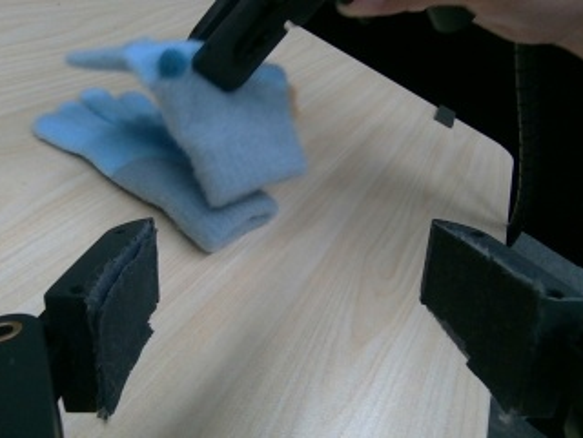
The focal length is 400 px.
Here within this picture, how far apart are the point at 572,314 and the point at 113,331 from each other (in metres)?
0.080

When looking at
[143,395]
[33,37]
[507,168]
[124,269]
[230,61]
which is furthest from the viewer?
[507,168]

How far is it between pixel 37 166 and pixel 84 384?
16.3 centimetres

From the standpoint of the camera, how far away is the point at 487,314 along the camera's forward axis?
0.083 meters

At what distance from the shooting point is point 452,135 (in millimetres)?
418

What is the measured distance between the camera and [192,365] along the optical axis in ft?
0.498

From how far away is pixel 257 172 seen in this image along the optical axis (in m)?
0.185

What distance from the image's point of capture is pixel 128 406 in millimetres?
133

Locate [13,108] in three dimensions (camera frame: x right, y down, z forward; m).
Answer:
(-0.156, -0.062, 0.208)

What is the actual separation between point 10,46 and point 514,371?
31.6 centimetres

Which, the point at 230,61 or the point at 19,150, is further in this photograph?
the point at 19,150

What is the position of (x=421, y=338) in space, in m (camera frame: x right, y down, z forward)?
(0.066, 0.061, 0.209)

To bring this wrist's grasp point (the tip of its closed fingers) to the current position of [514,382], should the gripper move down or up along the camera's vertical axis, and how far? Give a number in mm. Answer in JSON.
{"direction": "down", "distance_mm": 23}

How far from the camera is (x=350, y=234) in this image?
246 millimetres

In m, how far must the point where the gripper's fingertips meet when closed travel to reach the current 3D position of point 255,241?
0.099

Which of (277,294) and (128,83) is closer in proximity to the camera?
(277,294)

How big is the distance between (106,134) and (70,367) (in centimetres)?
17.1

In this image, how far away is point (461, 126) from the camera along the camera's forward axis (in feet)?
1.467

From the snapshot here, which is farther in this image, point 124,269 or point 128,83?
point 128,83

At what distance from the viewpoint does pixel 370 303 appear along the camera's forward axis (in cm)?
21.3

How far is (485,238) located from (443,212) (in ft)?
0.733

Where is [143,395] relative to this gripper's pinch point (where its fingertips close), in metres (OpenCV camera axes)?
(-0.053, 0.056, 0.023)

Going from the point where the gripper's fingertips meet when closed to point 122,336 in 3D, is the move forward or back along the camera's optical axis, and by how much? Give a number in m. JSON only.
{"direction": "back", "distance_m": 0.041}

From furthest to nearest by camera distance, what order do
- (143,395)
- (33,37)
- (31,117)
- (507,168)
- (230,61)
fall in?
1. (507,168)
2. (33,37)
3. (31,117)
4. (230,61)
5. (143,395)

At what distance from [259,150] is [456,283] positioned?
11.6 centimetres

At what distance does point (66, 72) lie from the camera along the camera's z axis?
0.248 m

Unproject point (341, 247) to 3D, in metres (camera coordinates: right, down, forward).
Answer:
(0.029, 0.016, 0.234)
